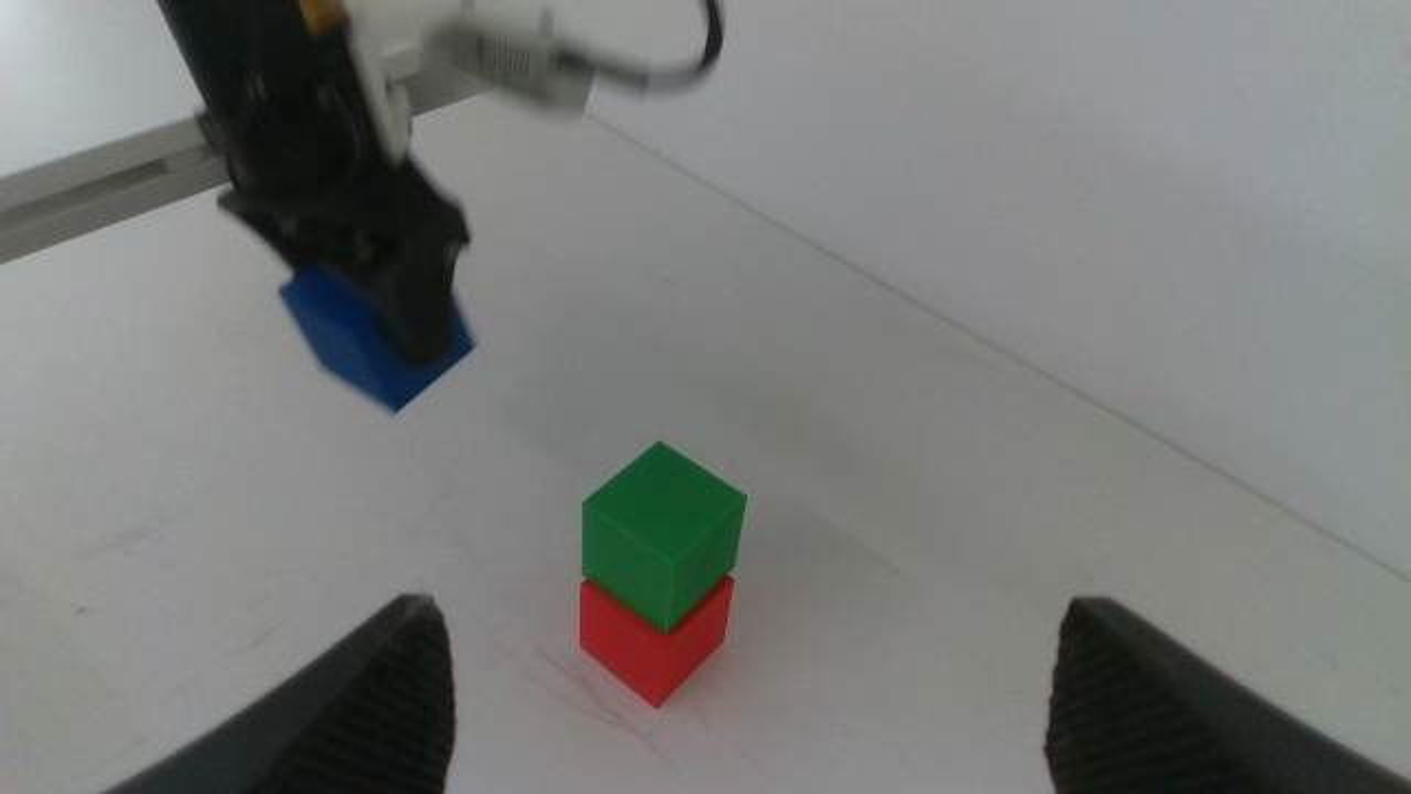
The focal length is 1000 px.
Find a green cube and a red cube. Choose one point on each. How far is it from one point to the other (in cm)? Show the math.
Green cube: pixel (664, 517), depth ≈ 40.9 cm
Red cube: pixel (649, 658), depth ≈ 44.6 cm
Difference in the image plane ≈ 6.8 cm
Depth difference = 44.6 - 40.9 = 3.7 cm
Straight-line distance = sqrt(difference in the image plane^2 + depth difference^2) = sqrt(6.8^2 + 3.7^2) = 7.7 cm
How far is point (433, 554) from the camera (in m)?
0.515
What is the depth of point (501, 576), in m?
0.510
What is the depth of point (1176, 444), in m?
0.629
